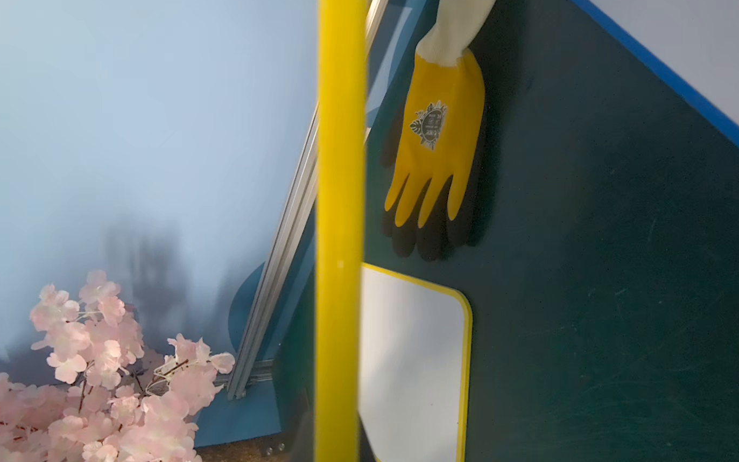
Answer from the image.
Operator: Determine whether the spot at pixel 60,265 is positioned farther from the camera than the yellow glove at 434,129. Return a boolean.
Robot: True
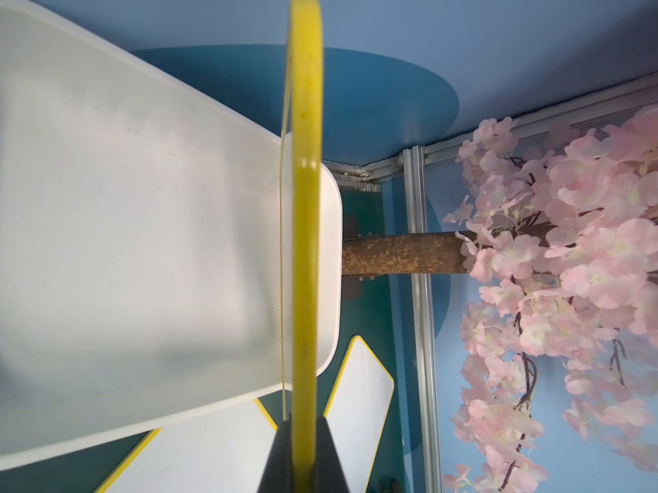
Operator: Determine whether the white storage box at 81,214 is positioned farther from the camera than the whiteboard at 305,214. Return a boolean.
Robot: True
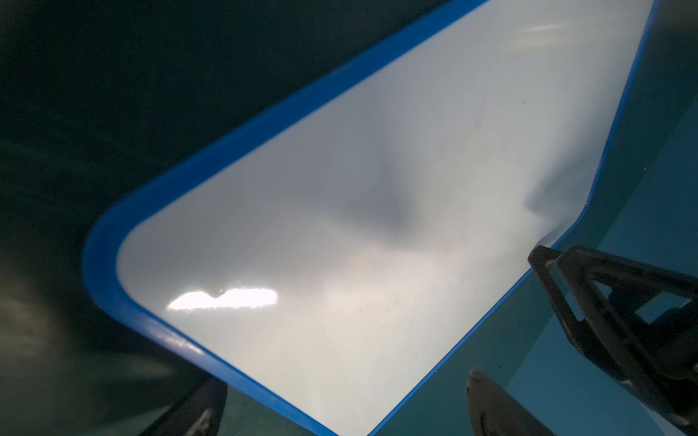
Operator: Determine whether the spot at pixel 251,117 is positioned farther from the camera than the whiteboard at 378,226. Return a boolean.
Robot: False
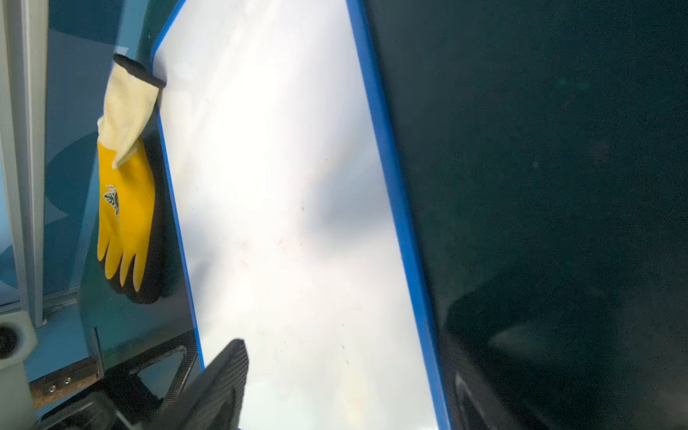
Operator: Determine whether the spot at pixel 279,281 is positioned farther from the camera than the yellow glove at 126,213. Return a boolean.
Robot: False
